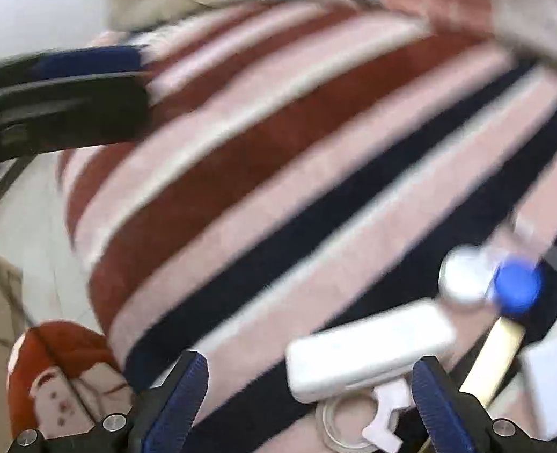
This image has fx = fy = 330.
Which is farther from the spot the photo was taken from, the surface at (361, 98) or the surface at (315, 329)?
the surface at (361, 98)
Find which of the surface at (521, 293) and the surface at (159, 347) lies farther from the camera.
the surface at (159, 347)
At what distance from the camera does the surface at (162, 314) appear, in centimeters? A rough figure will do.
19 cm
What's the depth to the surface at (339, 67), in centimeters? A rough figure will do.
29 cm
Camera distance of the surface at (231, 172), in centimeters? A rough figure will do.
24 cm
